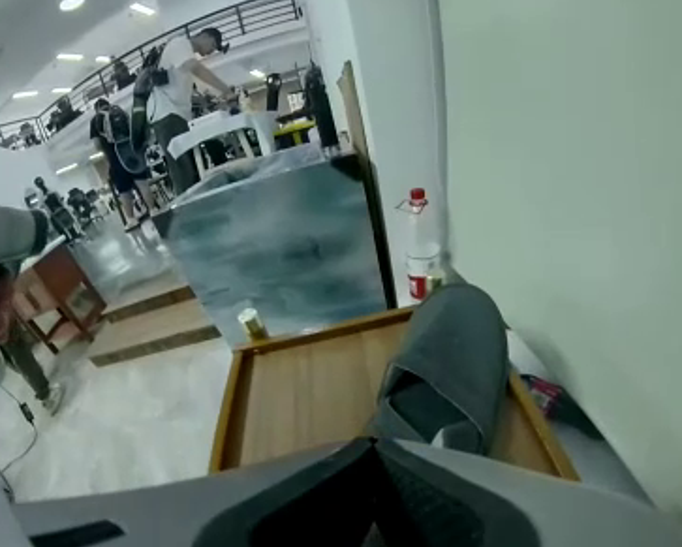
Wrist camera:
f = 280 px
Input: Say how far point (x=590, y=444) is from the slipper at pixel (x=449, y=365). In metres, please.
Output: 0.391 m
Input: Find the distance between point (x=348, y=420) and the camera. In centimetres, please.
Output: 24.2 cm
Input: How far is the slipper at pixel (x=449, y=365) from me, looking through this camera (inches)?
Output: 8.5 in
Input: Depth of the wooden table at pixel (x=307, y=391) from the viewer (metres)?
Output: 0.280 m
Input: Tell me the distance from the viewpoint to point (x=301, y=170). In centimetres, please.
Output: 59.9 cm
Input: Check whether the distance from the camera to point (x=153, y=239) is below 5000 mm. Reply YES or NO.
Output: YES
